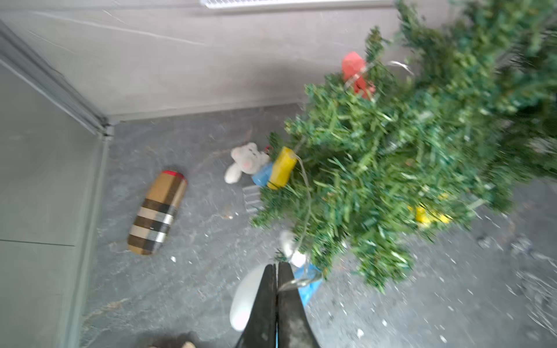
[request] The point at (226,33) is how far from the camera? (in inches)
[reply] ~15.8 inches.
[request] Looking from the camera, how much further away is the point at (193,21) than the point at (246,332)? (in inches)
[reply] ~12.2 inches.
[request] Guess how far the point at (432,296) is from the lens. (in inches)
[reply] ~15.6 inches.
[request] In this picture, how far from the camera is the point at (370,128)? (in inches)
[reply] ~6.4 inches.
[request] Find the distance between the point at (205,88) and the point at (406,332). (in inches)
[reply] ~26.1 inches.
[request] Is the point at (205,88) at a shallower depth than the point at (406,332)?
[reply] No.
